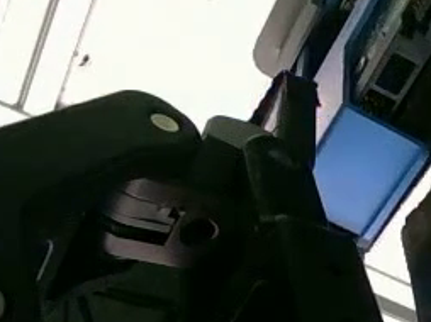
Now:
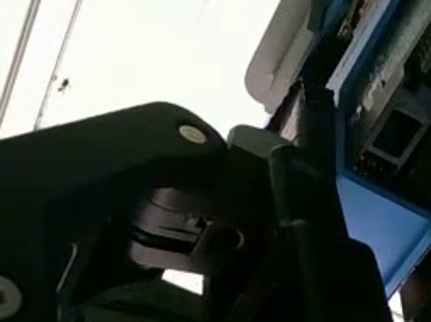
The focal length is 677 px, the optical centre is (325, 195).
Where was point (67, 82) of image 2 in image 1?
[87, 58]
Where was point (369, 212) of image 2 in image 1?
[370, 145]
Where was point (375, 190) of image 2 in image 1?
[378, 121]
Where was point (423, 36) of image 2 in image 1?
out of view
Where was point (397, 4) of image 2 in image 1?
out of view
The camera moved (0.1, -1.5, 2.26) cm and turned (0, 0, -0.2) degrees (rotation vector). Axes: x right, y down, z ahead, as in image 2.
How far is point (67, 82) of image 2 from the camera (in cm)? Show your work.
Same point in image 1: (87, 58)
Lens distortion: small
Corrected for the turn = (87, 58) rotated by (0, 0, 0.2) degrees = (87, 57)
Disparity in y = 57 − 82 = -25 px
Pixels from centre = 57 − 195 = -138 px
Depth = (focal length × move down − pixels from centre × move ahead) / disparity = (677 × (-1.5) − (-138) × 2.26) / (-25) = (-1015.5 − (-311.88)) / (-25) = -703.62 / (-25) = 28.1 cm
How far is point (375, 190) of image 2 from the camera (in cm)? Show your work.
Same point in image 1: (378, 121)
Lens distortion: small
Corrected for the turn = (378, 121) rotated by (0, 0, 0.2) degrees = (378, 121)
Disparity in y = 121 − 190 = -69 px
Pixels from centre = 121 − 195 = -74 px
Depth = (focal length × move down − pixels from centre × move ahead) / disparity = (677 × (-1.5) − (-74) × 2.26) / (-69) = (-1015.5 − (-167.24)) / (-69) = -848.26 / (-69) = 12.3 cm
